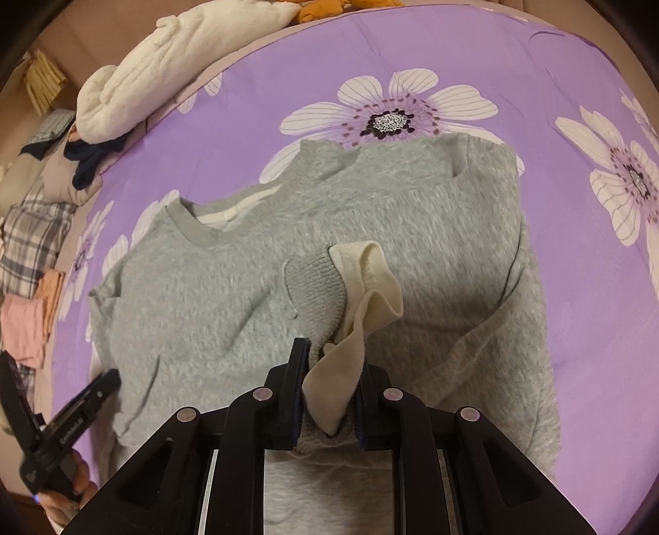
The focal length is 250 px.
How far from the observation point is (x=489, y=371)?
0.09 metres

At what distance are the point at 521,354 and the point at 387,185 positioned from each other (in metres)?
0.13

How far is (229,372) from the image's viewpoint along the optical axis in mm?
125

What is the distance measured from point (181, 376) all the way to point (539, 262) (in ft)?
0.74

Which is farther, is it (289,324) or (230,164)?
(230,164)

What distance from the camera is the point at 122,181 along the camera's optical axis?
377mm

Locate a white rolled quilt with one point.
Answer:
(173,69)

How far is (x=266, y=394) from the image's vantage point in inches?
2.94

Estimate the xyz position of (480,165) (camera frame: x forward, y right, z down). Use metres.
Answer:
(0.109, 0.082, -0.064)

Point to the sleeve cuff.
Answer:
(354, 312)

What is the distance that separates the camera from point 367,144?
0.18 metres

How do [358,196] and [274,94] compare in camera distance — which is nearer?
[358,196]

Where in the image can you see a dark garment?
[90,156]

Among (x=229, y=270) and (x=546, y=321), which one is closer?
(x=546, y=321)

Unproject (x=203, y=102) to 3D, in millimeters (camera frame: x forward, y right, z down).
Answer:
(338, -232, -332)

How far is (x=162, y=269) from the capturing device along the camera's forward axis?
0.20 meters

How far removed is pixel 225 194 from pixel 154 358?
0.525ft

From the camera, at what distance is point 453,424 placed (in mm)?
64

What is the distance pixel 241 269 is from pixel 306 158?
0.10 metres

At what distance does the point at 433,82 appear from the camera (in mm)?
204
